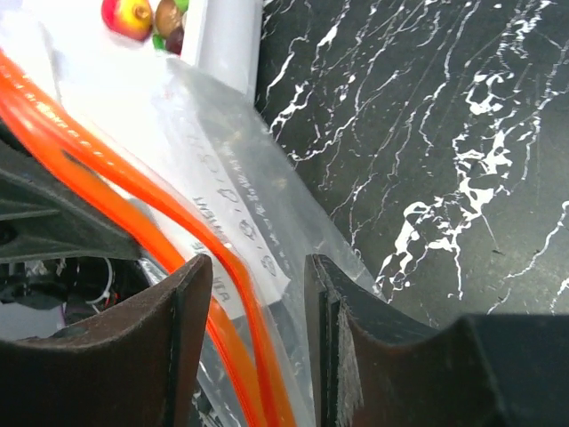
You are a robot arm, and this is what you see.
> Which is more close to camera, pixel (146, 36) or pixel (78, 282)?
Pixel (78, 282)
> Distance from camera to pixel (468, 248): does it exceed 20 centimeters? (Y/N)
Y
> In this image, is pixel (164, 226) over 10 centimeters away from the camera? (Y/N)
Y
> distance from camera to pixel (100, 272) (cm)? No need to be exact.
About 47 centimeters
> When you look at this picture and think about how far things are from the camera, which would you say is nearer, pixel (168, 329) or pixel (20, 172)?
Pixel (168, 329)
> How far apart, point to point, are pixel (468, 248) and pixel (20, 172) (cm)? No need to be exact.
About 31 centimeters
